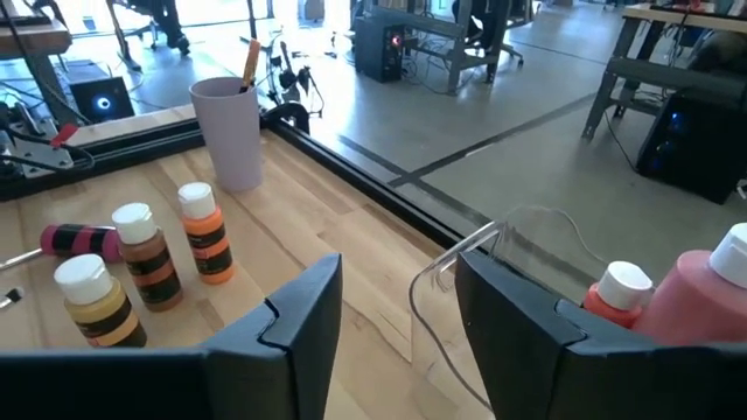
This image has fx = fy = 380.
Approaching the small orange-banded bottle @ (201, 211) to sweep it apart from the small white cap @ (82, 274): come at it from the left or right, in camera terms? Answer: Left
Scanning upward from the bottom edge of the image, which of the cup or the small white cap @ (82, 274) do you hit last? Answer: The cup
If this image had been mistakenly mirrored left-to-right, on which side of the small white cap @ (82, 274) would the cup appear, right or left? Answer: Left
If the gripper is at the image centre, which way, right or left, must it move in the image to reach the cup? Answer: Left
